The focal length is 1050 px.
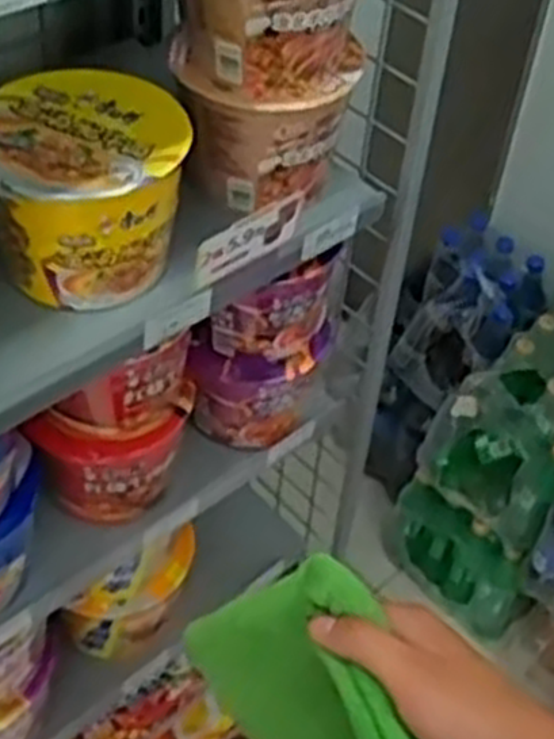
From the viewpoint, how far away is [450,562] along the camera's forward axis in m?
1.77

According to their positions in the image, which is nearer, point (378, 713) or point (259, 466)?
point (378, 713)

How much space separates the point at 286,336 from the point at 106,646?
396 millimetres

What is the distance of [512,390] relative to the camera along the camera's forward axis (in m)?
1.53

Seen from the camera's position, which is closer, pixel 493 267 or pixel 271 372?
pixel 271 372

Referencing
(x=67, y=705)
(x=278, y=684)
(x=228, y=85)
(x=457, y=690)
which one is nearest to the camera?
(x=457, y=690)

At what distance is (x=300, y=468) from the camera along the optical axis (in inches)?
46.62

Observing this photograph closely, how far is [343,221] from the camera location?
29.63 inches

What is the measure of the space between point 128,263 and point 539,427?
95.5 cm

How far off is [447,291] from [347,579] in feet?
4.00

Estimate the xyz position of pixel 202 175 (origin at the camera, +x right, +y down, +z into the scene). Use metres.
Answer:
(-0.054, -0.141, 0.750)

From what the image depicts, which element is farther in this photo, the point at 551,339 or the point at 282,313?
the point at 551,339

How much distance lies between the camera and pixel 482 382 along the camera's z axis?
155.1 cm

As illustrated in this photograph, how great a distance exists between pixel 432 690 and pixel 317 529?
65.3 cm

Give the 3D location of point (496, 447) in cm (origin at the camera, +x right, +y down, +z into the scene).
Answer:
(33.8, 11.9, 161.8)

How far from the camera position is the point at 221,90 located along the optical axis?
2.253ft

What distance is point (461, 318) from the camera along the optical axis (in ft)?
5.55

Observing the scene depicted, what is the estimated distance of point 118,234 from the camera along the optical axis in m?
0.63

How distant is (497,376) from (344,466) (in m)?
0.52

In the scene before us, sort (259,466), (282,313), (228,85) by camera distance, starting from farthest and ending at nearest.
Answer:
(259,466) → (282,313) → (228,85)

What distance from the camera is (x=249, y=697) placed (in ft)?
1.99

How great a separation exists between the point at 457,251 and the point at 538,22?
0.47m

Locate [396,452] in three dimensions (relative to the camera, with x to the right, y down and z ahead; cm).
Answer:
(21.4, 14.8, 189.0)
